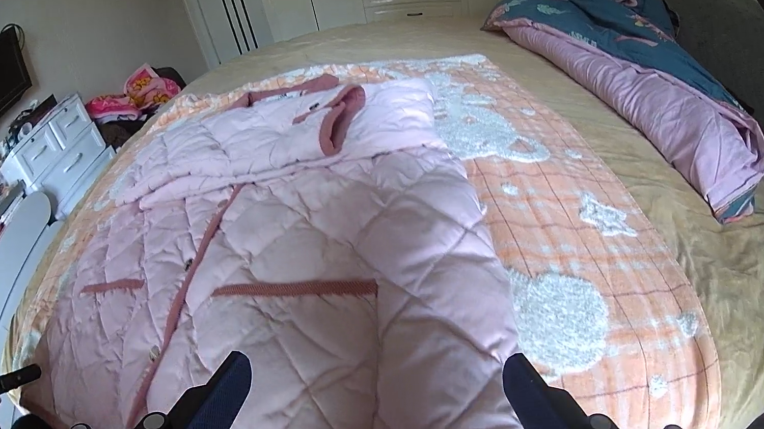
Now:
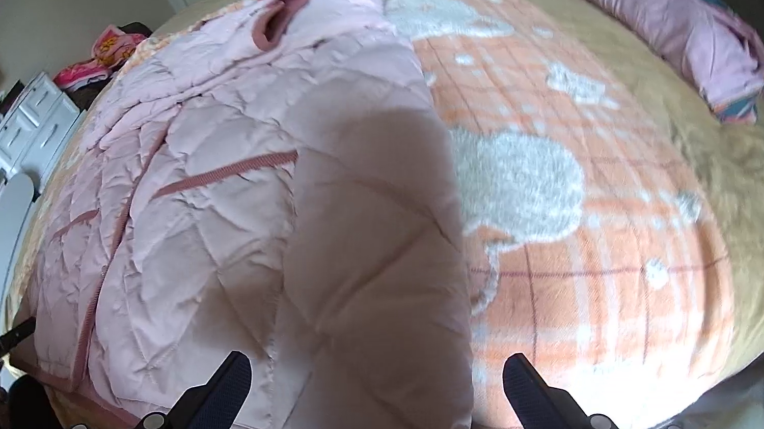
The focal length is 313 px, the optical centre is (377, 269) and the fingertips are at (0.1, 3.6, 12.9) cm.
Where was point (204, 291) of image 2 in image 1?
[296, 408]
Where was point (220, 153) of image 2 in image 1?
[293, 265]
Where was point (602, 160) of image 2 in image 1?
[622, 294]
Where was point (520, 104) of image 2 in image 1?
[559, 242]
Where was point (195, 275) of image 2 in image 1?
[284, 391]
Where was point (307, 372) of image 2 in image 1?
out of view
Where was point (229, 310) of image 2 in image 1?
out of view
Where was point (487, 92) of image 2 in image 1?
[531, 228]
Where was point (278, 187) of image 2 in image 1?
[363, 318]
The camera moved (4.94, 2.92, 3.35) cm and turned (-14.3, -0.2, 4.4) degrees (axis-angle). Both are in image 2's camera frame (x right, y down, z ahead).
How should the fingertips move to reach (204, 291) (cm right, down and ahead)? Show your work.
In image 1: (296, 408)
Lens distortion: too large to triangulate
Depth by eye ≈ 14.8 cm
Right of the camera ≈ -9.2 cm
Down from the camera ≈ 1.2 cm
Offset = (right, down, depth) − fingertips = (-9.2, 1.2, 14.8) − (0.1, 3.6, 12.9) = (-9.3, -2.4, 1.9) cm
Between the fingers? no
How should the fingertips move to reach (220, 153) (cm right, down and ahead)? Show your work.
In image 1: (293, 265)
Lens distortion: too large to triangulate
Depth by eye ≈ 20.2 cm
Right of the camera ≈ -11.8 cm
Down from the camera ≈ -8.7 cm
Offset = (right, down, depth) − fingertips = (-11.8, -8.7, 20.2) − (0.1, 3.6, 12.9) = (-11.9, -12.3, 7.3) cm
Between the fingers? no
